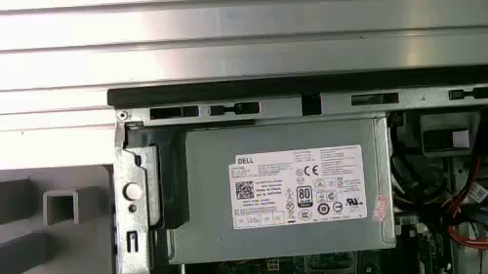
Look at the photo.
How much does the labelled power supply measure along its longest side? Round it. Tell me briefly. I'd say 0.12 metres.
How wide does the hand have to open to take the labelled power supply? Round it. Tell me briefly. I'd estimate 0.08 metres.
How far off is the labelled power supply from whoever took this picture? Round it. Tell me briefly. 0.22 metres or so.
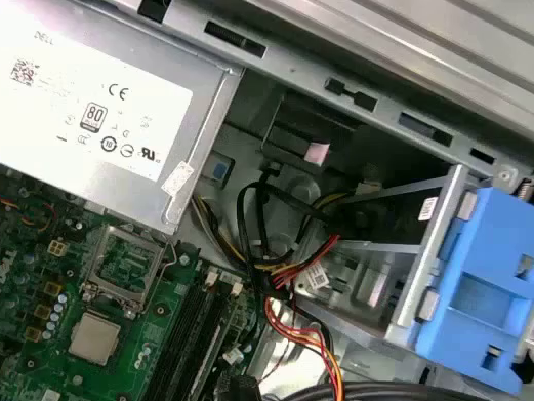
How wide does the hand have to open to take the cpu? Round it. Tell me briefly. I'd estimate 0.04 metres.
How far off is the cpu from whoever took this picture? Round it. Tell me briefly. 0.31 metres or so.
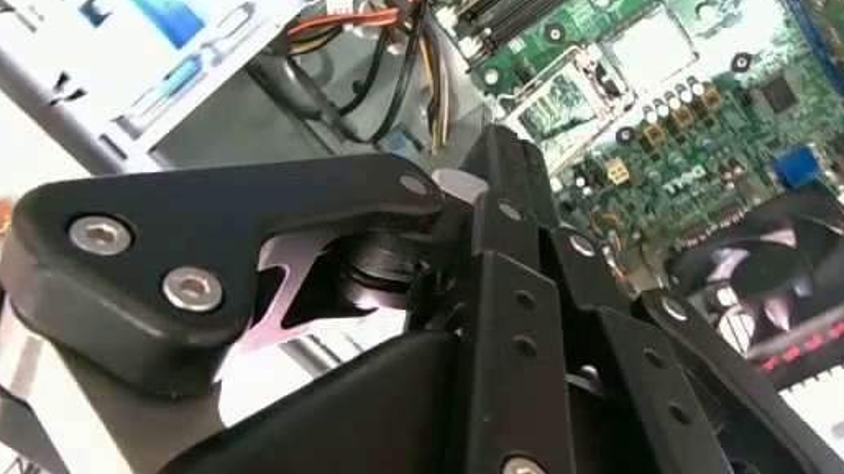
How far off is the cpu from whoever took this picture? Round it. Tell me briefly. 0.36 metres or so.
